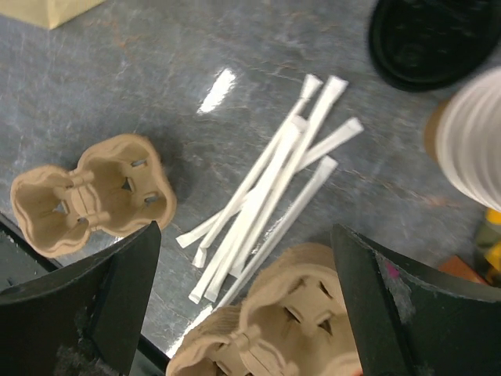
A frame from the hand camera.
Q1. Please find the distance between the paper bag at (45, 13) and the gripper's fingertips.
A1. about 337 millimetres

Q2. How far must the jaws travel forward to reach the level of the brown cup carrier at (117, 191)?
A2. about 146 millimetres

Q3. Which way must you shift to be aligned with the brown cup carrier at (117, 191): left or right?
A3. left

